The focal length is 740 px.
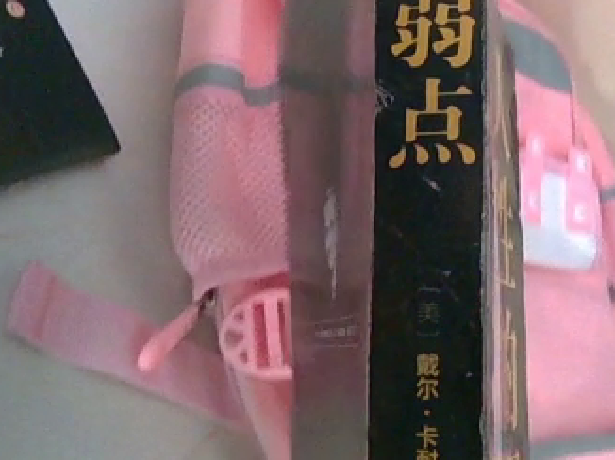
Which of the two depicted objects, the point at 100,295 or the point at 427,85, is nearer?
the point at 427,85

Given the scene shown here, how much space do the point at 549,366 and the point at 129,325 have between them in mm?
210

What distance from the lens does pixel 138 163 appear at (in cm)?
31.6

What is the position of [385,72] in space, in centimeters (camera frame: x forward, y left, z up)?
(7.8, -0.8, 1.7)

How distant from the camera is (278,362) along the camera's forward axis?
0.282 metres

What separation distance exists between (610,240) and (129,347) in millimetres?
366

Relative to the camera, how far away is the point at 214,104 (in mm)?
301

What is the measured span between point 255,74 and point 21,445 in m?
0.163

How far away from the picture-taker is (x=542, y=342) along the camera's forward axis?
0.377 metres

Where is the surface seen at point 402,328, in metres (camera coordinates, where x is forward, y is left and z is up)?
(0.075, -0.010, -0.010)

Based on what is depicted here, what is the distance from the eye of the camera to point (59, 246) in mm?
280

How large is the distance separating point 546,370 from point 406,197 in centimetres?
32.2

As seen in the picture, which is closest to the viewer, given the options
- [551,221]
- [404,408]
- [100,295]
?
[404,408]

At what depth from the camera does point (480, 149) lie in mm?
74

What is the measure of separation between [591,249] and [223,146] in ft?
0.891

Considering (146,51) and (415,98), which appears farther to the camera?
(146,51)

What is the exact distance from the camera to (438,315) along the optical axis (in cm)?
7.4

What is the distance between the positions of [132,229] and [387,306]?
240mm

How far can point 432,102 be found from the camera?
76mm

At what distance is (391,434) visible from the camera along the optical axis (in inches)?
2.95

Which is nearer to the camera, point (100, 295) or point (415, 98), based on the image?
point (415, 98)

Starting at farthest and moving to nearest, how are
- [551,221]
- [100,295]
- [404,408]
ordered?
[551,221] > [100,295] > [404,408]

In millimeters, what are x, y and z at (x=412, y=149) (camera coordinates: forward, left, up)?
(76, -11, 8)
